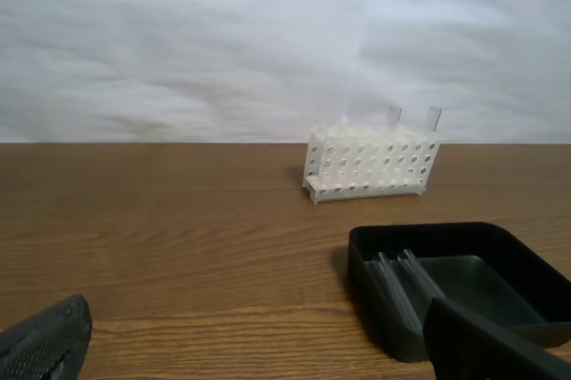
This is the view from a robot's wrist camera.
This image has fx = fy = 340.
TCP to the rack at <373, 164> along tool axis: 37.2 centimetres
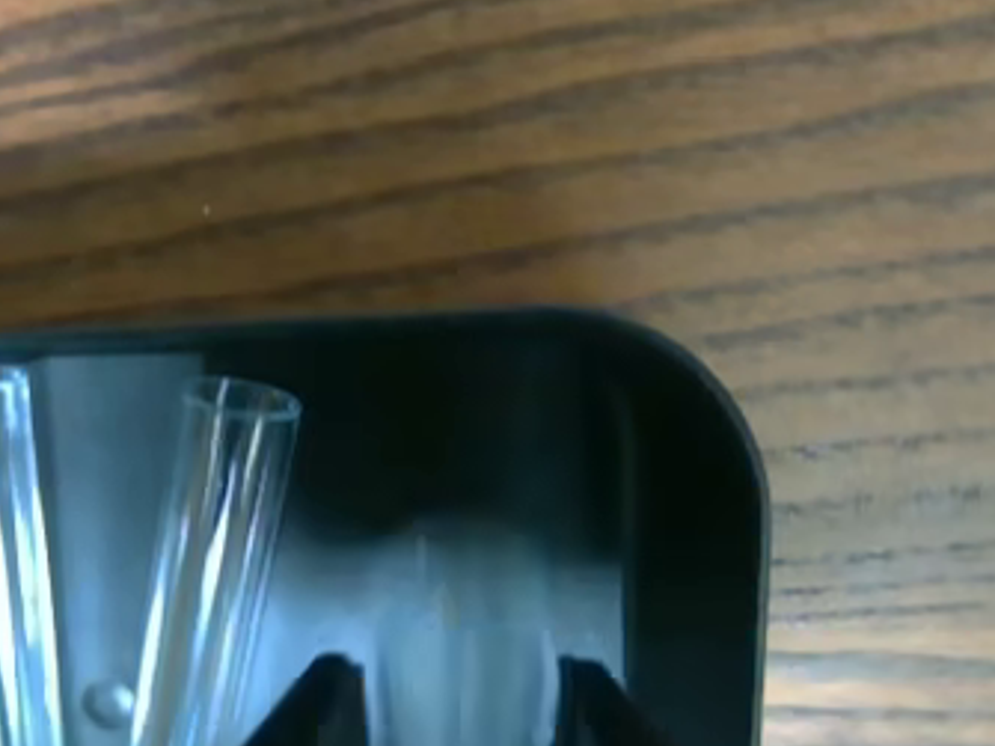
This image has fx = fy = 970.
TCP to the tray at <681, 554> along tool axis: 4.2 centimetres
